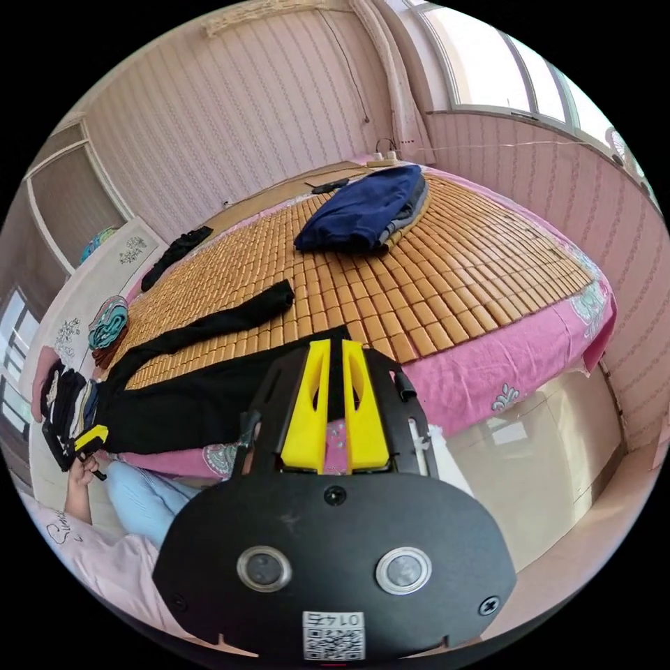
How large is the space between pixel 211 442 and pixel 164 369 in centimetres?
26.7

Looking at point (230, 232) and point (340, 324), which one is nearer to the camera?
point (340, 324)

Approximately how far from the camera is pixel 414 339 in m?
0.23

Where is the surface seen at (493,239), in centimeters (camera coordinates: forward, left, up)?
(29.8, -32.7, 21.5)

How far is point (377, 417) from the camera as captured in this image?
7.1cm

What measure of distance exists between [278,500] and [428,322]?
24.9 cm

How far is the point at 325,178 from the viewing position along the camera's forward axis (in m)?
0.90

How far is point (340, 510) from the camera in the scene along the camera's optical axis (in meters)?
0.04

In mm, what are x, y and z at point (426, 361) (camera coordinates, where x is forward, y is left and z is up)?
(215, -104, -23)

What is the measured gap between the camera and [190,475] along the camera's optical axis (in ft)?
0.77

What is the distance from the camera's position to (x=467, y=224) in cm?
34.6

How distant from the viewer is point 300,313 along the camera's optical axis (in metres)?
0.31

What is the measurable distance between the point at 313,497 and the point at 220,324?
37.4 cm

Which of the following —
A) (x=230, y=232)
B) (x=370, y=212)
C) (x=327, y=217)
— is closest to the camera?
(x=370, y=212)

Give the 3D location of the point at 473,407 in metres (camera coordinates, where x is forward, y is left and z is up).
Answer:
(0.189, -0.159, -0.077)

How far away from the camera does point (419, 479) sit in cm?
4.6

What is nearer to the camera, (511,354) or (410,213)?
(511,354)

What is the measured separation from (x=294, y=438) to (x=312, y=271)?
0.35 meters

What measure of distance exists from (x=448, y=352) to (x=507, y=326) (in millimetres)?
98

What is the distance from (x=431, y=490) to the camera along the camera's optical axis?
4.2 cm

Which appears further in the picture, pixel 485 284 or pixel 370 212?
pixel 370 212

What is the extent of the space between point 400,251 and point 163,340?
584 millimetres

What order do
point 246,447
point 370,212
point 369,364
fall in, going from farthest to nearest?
point 370,212
point 369,364
point 246,447
